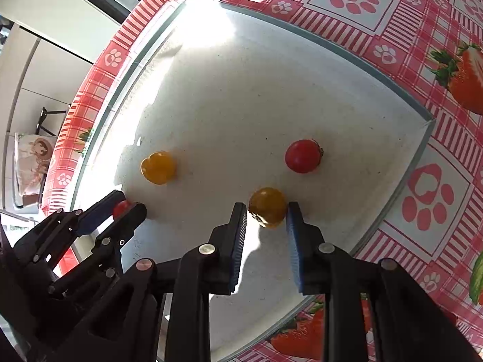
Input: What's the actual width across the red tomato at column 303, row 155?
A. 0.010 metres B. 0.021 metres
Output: B
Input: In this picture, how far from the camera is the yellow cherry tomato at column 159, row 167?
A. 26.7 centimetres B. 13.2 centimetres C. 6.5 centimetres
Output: B
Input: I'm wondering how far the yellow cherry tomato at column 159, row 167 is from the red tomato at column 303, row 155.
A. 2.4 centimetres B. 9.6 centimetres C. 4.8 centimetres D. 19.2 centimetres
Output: B
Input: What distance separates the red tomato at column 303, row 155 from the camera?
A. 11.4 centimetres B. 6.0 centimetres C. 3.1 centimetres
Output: A
